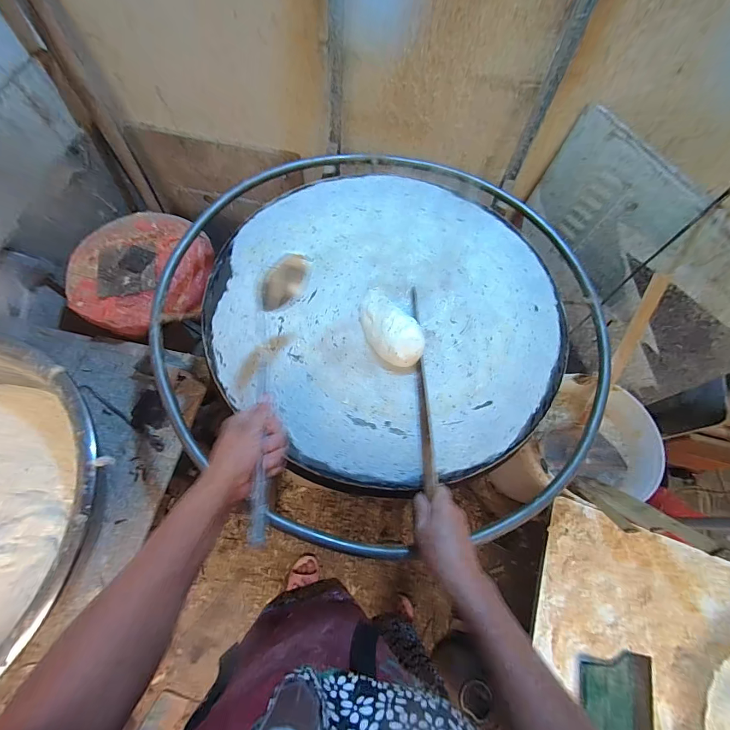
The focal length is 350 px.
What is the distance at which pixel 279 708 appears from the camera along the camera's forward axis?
0.248 meters

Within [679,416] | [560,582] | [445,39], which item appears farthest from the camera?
[679,416]

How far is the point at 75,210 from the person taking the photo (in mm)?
934

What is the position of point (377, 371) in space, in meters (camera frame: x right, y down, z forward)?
(0.020, 0.010, 0.566)

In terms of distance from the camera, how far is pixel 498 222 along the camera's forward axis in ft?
2.382

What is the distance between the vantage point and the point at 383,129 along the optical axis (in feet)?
2.833

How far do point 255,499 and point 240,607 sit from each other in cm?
103.8

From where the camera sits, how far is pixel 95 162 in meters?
0.971

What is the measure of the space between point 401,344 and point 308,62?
27.63 inches

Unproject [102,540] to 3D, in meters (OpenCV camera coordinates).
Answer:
(-0.479, 0.320, 0.633)

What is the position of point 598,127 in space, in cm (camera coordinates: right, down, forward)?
(49.9, -50.8, 74.1)

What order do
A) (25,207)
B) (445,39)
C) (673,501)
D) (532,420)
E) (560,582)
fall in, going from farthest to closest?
(673,501)
(25,207)
(445,39)
(560,582)
(532,420)

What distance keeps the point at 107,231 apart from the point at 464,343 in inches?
34.54

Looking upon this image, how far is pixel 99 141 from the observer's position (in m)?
0.964

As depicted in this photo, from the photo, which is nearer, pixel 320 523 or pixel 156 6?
pixel 156 6

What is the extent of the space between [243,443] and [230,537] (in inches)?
42.20

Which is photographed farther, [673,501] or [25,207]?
[673,501]

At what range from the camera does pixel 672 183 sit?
0.675 metres

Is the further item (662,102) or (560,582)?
(662,102)

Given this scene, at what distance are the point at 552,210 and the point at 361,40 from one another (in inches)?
23.04

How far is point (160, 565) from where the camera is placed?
32.1cm

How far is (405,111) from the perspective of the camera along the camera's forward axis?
823 mm

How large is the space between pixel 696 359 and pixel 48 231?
1.553m
